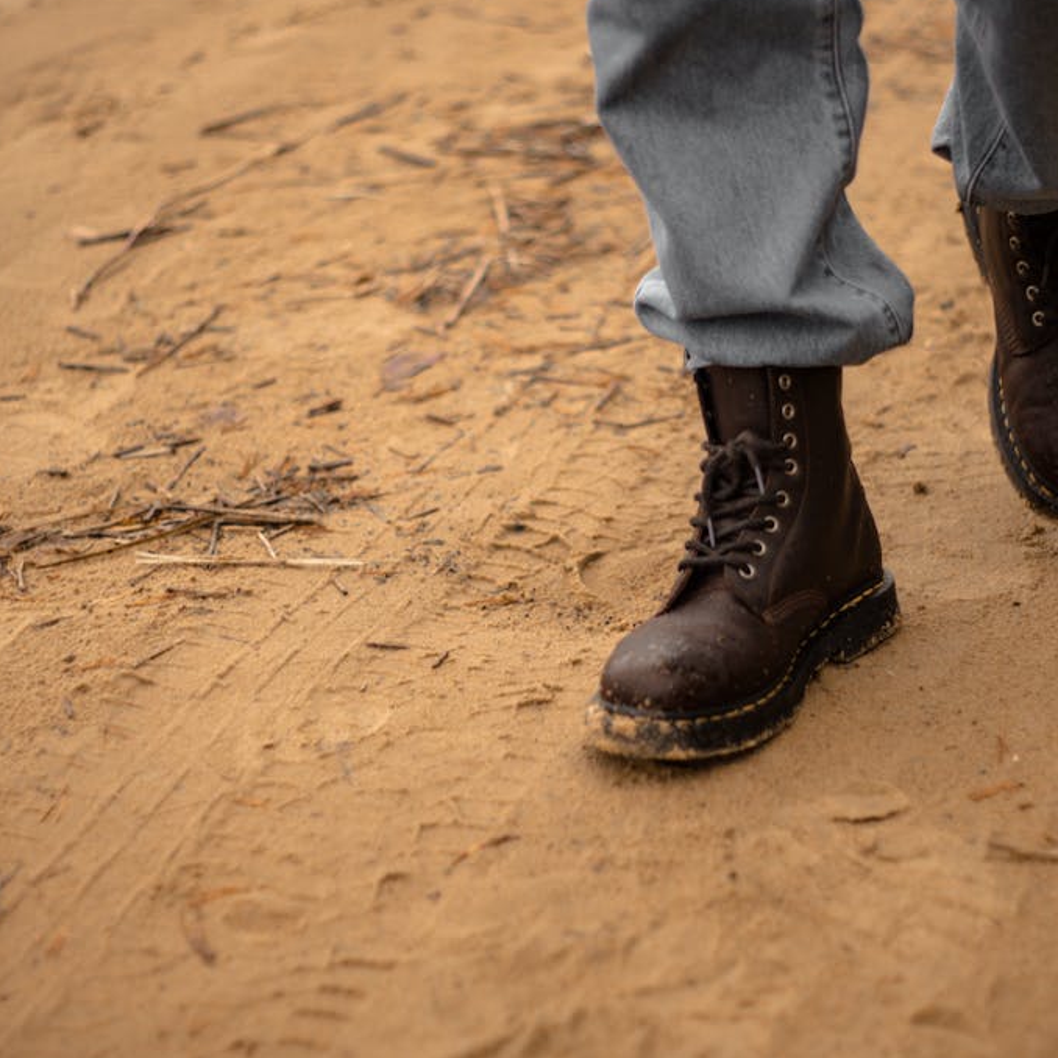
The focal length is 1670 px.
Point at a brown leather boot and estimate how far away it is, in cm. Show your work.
Position in the image: (752, 576)
Edge pixels: (685, 757), (837, 369)
Size in the image = sqrt((837 - 685)^2 + (757 - 369)^2) = 417 px
Physical size ≈ 25.9 cm
Depth = focal length * physical size / size in the image = 1670 * 25.9 / 417 = 103.7 cm
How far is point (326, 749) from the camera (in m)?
1.028
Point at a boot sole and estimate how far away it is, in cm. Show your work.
Position in the image: (760, 709)
Edge pixels: (604, 752), (896, 617)
Size in the image = sqrt((896 - 604)^2 + (752 - 617)^2) = 322 px
Physical size ≈ 19.2 cm
Depth = focal length * physical size / size in the image = 1670 * 19.2 / 322 = 99.6 cm
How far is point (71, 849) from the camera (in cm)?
96.6
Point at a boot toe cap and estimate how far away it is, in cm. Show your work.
Position in the image: (674, 671)
Edge pixels: (603, 673), (759, 673)
Size in the image = 759 - 603 = 156 px
Physical size ≈ 9.2 cm
Depth = focal length * physical size / size in the image = 1670 * 9.2 / 156 = 98.5 cm
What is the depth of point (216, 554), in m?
1.235
